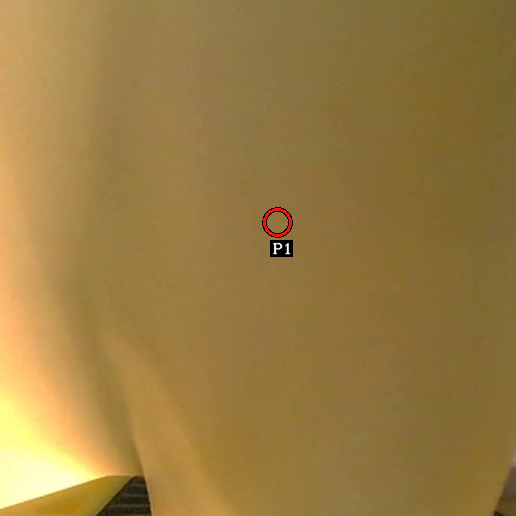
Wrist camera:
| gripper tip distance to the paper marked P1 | 0.05 m. |
